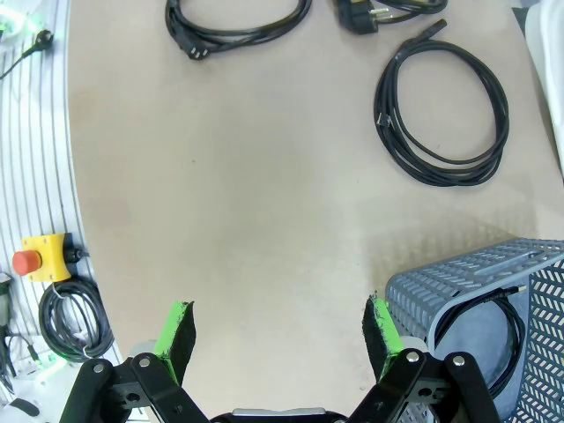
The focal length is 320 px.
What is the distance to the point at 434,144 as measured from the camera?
0.305 metres

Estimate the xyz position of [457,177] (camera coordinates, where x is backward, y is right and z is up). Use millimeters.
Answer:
(-297, 184, 42)

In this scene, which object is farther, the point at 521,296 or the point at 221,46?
the point at 521,296

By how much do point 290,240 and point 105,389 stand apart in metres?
0.244

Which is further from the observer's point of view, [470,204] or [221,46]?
[470,204]

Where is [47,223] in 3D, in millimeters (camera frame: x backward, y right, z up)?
(-448, -406, -9)

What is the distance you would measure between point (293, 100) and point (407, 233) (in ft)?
0.578

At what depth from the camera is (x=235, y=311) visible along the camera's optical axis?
1.028ft

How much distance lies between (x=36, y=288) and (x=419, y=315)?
0.604m

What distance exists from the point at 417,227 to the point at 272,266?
15.4 centimetres

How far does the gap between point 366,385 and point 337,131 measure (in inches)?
10.97

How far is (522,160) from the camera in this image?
30.7cm

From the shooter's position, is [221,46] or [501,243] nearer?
[221,46]

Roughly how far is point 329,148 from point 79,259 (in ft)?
1.354

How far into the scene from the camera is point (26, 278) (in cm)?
45.4

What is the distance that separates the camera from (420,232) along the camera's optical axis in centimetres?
31.1

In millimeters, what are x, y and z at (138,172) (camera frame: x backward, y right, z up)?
(-304, -147, 47)

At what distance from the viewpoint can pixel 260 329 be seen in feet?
1.032

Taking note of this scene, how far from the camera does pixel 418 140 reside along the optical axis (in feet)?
1.001

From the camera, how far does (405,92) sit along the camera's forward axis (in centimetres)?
30.2

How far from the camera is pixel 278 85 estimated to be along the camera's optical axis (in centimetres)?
30.0
